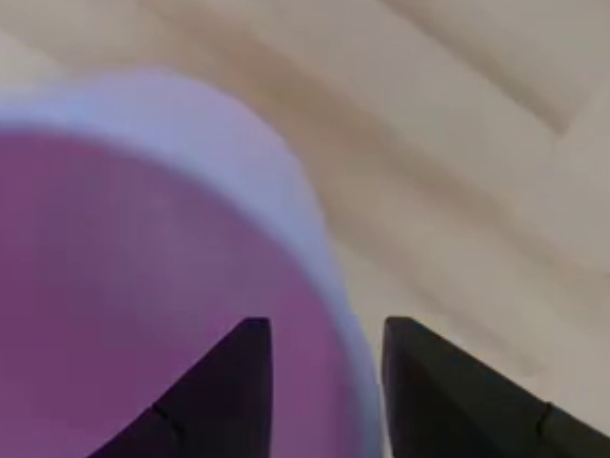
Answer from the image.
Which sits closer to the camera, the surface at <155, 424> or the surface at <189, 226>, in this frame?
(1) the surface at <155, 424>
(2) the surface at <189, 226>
(1)

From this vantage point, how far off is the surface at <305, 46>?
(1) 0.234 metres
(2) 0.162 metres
(2)

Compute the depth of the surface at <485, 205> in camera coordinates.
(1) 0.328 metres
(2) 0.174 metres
(2)

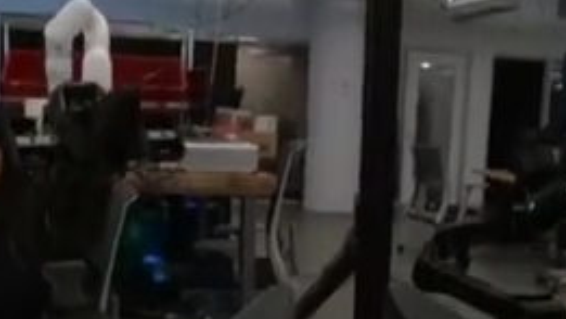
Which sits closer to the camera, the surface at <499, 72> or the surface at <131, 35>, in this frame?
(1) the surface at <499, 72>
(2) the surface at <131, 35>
(2)

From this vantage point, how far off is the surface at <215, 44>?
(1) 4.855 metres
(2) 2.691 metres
(1)

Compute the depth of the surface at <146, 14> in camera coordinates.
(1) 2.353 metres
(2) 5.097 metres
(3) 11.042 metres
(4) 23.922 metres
(2)

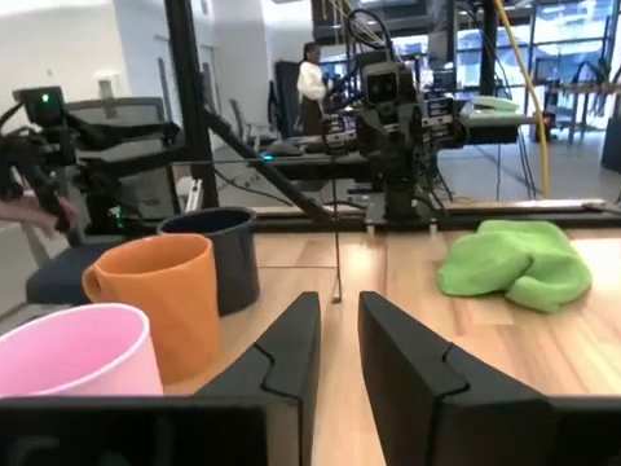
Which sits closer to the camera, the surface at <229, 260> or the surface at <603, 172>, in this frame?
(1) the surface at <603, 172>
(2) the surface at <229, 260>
(2)

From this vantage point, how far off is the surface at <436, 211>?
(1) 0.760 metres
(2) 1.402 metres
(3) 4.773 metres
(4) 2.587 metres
(1)

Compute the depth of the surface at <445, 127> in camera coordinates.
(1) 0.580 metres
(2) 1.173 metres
(1)

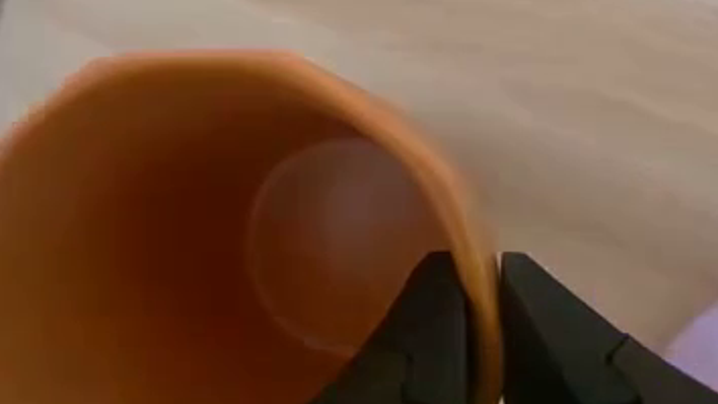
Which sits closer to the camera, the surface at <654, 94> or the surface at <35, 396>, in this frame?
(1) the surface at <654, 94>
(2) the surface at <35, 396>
(2)

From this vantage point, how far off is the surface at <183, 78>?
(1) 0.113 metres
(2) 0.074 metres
(1)

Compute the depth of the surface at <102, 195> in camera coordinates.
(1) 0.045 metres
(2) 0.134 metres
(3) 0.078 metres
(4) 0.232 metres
(2)

